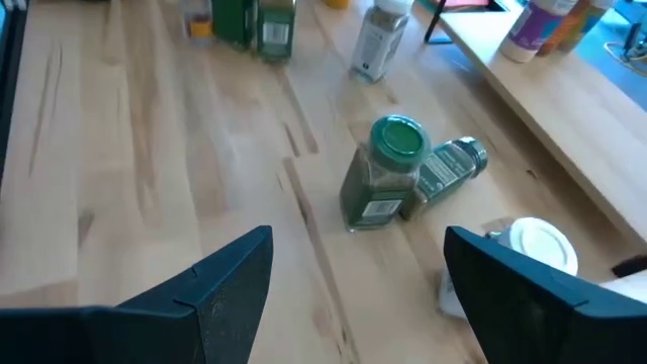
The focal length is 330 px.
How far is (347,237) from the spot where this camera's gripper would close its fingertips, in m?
0.194

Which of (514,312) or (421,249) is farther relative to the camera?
(421,249)

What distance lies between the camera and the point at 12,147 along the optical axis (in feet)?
0.943

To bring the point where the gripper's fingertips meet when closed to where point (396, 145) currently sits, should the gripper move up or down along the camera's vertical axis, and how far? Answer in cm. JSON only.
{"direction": "up", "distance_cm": 4.6}

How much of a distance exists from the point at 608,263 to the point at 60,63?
625 millimetres

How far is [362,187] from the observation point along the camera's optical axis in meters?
0.253

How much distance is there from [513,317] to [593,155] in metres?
0.398

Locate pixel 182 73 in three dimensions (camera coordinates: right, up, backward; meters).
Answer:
(-0.171, 0.129, -0.379)

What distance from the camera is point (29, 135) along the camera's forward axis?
296mm

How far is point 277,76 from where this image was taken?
1.335ft

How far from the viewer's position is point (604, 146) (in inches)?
15.02

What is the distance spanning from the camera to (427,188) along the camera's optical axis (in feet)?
0.971

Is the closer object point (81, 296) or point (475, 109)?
point (81, 296)

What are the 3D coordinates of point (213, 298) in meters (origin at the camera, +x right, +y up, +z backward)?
(-0.023, -0.023, -0.065)

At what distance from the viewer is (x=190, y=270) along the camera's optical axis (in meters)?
0.074

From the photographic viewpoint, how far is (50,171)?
28.1cm

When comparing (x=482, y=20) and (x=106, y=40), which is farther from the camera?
(x=482, y=20)

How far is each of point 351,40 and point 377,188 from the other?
0.320 metres

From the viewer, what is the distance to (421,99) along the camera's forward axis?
0.436 m

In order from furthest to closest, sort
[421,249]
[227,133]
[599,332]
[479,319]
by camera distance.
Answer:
[227,133] → [421,249] → [479,319] → [599,332]

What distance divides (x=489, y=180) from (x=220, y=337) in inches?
14.69

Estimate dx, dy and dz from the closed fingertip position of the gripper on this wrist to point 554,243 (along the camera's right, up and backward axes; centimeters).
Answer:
(13.1, -1.9, -9.5)

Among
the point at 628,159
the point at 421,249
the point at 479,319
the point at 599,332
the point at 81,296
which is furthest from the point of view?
the point at 628,159

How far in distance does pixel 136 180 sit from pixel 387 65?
1.044 ft

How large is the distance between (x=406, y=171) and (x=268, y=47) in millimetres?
261

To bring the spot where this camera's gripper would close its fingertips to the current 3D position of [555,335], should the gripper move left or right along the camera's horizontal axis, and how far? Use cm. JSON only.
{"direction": "right", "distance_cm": 3.2}

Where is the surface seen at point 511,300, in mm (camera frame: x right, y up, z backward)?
(41, -26, -73)
